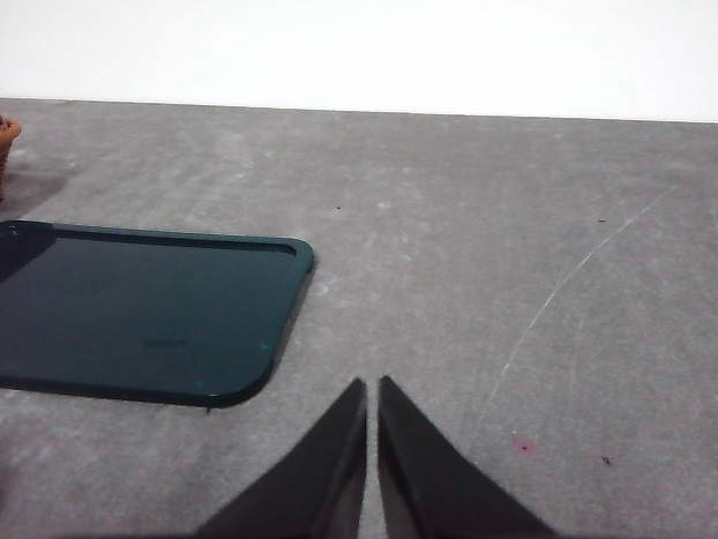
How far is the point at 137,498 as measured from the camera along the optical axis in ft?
0.753

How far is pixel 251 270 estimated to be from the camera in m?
0.374

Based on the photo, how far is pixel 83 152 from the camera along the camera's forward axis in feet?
1.898

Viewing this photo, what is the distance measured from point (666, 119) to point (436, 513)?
0.746 m

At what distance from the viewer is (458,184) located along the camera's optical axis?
0.509m

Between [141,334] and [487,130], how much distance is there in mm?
481

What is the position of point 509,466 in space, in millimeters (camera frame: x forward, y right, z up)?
(240, 70, -91)

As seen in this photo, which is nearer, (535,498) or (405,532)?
(405,532)

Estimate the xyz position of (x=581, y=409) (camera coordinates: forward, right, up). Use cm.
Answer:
(26.9, 11.5, -7.3)

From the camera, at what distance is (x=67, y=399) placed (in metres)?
0.277

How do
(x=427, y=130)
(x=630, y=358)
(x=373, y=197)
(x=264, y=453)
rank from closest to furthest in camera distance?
(x=264, y=453)
(x=630, y=358)
(x=373, y=197)
(x=427, y=130)

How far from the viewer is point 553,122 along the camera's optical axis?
66.5cm

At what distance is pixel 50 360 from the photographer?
297 mm

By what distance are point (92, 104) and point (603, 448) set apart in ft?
2.479

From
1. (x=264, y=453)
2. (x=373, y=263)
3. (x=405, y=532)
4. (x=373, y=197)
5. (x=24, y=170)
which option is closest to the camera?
(x=405, y=532)

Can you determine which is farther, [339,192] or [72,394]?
[339,192]

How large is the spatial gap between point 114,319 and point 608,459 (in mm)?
288

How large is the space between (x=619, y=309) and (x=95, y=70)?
72.2 centimetres

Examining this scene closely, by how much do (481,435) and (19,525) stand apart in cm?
20.7

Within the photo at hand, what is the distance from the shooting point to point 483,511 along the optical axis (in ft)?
0.230

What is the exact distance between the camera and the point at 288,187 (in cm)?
50.4

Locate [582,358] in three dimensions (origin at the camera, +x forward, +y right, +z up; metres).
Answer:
(0.301, 0.130, -0.052)
